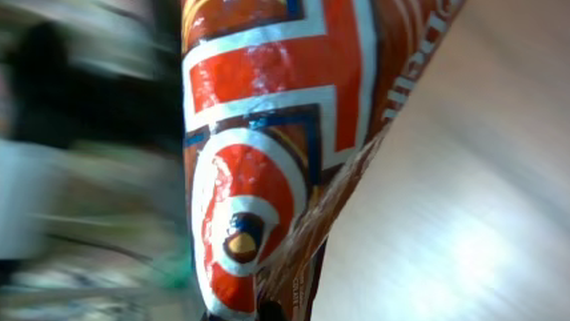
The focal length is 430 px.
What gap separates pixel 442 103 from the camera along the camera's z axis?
212 millimetres

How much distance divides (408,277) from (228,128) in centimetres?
16.7

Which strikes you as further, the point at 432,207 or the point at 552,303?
the point at 432,207

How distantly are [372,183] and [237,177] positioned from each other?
0.170 metres

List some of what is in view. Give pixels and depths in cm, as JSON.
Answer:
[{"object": "wrapper", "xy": [277, 147], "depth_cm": 7.9}]

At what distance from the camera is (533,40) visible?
0.185 metres

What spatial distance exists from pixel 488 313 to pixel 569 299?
0.100 feet

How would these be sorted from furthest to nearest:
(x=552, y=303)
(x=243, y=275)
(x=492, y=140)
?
(x=492, y=140), (x=552, y=303), (x=243, y=275)

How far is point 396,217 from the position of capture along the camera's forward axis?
22.5 centimetres

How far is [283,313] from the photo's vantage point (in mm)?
85

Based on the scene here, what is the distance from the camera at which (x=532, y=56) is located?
18.5 centimetres

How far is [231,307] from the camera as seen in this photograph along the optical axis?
0.241ft

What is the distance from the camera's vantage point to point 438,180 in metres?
0.209

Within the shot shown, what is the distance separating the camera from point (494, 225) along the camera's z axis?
7.43 inches

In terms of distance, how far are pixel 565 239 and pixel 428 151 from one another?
0.066 meters

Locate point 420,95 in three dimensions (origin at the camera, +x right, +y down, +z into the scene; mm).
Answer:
(65, -31, 221)

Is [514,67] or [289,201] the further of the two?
[514,67]

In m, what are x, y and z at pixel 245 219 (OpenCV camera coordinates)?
(-0.007, 0.010, 0.075)
